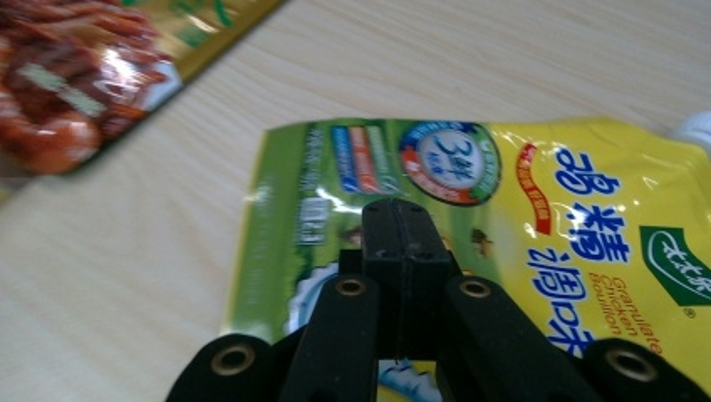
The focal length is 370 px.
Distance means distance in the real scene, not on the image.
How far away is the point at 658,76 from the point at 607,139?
79 mm

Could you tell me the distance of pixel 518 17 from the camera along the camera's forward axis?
0.711ft

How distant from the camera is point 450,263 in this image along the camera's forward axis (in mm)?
74

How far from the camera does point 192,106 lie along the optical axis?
0.589 ft

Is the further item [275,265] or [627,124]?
[627,124]

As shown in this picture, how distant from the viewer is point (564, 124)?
0.513 ft

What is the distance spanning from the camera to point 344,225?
12.6cm

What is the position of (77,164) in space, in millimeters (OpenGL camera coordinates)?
(-124, 16, -162)

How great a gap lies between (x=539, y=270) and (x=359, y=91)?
0.117 metres

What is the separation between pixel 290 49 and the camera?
20.1 centimetres

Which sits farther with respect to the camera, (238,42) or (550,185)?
(238,42)

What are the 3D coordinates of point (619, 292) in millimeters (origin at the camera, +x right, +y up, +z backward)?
(91, -32, -125)

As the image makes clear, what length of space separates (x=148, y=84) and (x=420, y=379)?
7.11 inches

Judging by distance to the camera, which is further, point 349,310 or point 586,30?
point 586,30

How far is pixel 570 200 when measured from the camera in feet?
0.455

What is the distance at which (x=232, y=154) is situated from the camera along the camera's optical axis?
0.166 m

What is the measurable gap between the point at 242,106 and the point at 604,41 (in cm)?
20.5

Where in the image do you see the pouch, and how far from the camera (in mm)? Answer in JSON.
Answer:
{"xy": [545, 183], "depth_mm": 141}
